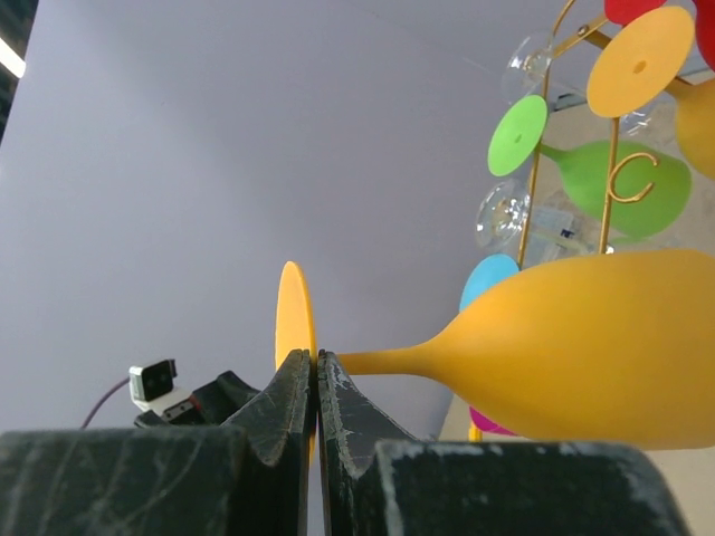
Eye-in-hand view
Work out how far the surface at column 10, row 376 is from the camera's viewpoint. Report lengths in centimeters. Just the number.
77.6
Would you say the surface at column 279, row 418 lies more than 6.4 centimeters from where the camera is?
yep
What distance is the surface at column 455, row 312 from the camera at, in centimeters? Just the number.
101.1
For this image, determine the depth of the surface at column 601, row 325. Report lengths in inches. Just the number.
6.2
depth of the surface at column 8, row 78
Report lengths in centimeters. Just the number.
311.4
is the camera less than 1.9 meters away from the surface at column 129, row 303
yep
